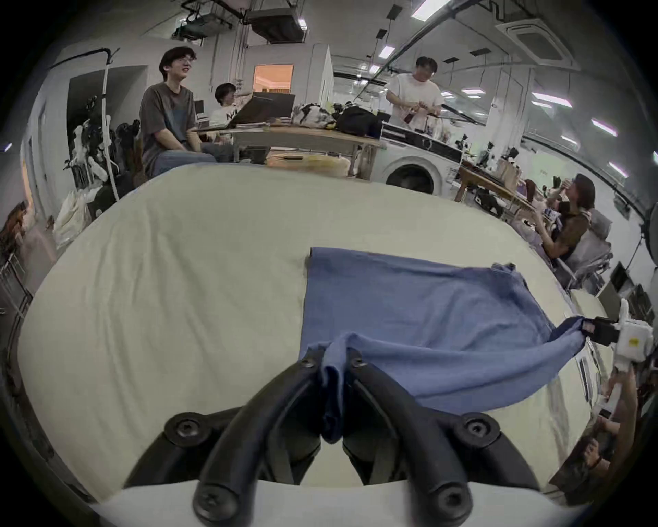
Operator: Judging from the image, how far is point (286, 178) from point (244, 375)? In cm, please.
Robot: approx 67.5 centimetres
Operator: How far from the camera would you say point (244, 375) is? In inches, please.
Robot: Close to 7.2 inches.
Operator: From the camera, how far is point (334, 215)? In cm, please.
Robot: I'd estimate 49.1 centimetres.
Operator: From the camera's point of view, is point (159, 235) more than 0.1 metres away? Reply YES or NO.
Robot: YES
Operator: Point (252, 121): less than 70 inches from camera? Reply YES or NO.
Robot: YES
